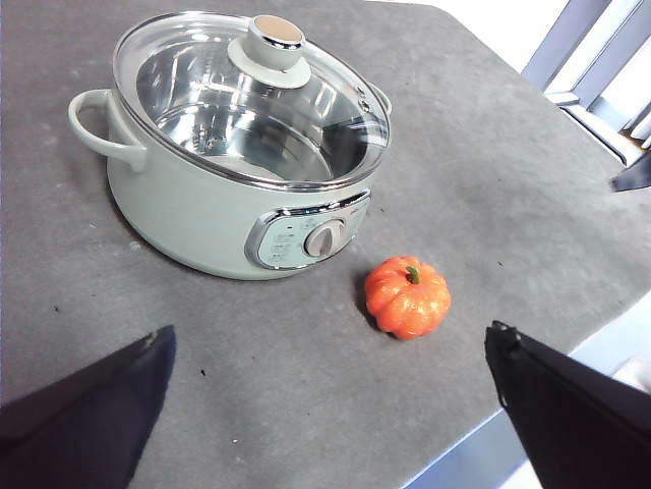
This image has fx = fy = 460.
Would cropping away the right half of the photo leave the part of the sage-green electric pot located at (193, 214) in it? yes
A crop window starts centred on the image; to bring it closer to the sage-green electric pot located at (193, 214), should it slide left or right? left
